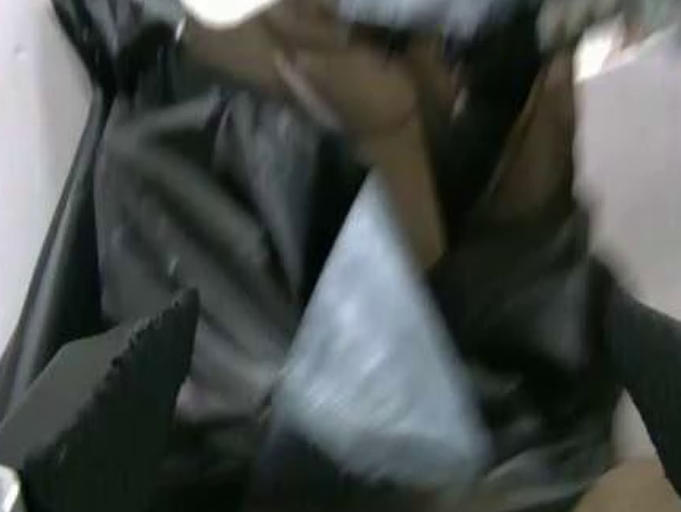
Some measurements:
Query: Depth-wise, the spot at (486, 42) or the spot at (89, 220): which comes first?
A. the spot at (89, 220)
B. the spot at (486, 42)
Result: B
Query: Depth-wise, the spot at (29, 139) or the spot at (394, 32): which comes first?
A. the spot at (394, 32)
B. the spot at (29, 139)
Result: A
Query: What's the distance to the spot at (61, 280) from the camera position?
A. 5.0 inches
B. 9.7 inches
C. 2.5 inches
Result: B
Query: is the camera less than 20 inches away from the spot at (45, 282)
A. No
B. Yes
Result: B
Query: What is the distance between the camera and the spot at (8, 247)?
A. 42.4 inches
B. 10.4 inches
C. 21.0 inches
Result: B
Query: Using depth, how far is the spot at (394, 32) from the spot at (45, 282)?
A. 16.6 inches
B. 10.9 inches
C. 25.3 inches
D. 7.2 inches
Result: D
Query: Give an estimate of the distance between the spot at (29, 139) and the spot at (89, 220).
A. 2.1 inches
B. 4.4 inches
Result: A
